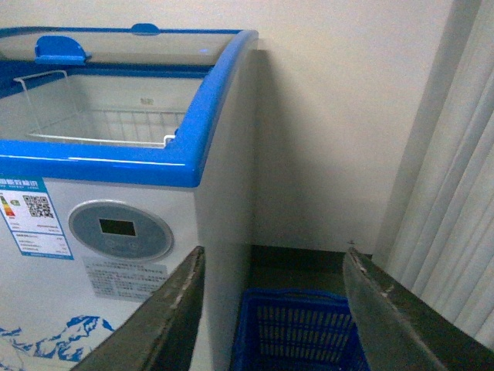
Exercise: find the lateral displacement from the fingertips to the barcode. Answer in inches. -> 8.6 inches to the left.
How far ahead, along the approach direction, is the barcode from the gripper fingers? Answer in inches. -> About 7.2 inches.
